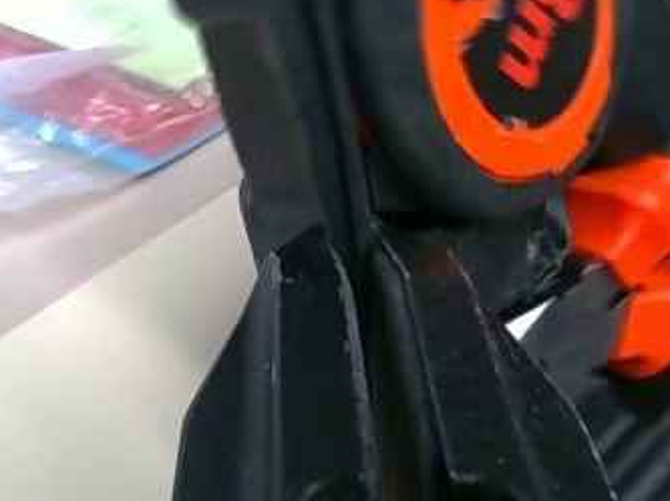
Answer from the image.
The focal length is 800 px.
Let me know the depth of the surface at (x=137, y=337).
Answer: 228 millimeters
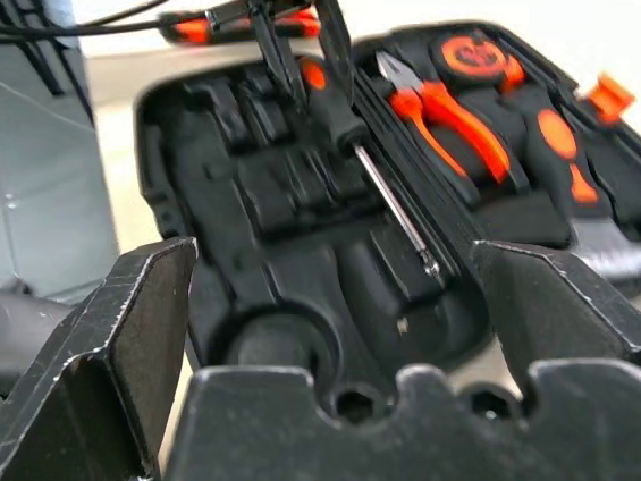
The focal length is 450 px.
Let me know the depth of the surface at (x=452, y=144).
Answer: 286 millimeters
